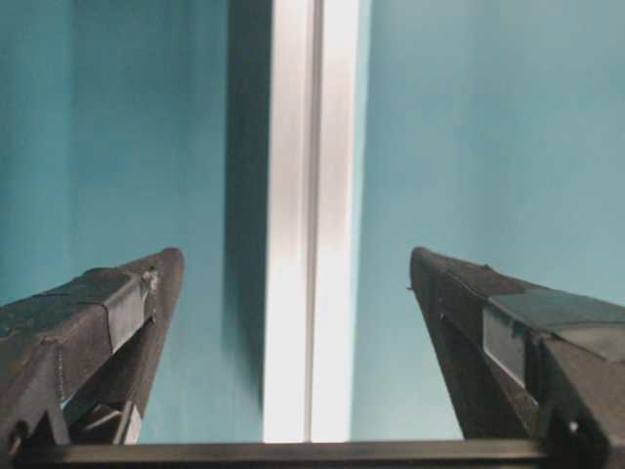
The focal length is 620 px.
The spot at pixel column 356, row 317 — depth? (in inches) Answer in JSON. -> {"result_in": 11.7}
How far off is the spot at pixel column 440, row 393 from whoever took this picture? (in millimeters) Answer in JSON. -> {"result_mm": 298}
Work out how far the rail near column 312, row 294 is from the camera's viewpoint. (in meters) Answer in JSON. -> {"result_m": 0.258}
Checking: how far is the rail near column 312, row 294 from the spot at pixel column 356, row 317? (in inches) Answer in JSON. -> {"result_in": 1.9}
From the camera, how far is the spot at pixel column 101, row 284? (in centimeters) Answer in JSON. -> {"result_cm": 11.3}
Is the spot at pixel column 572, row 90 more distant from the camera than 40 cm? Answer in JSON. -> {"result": false}
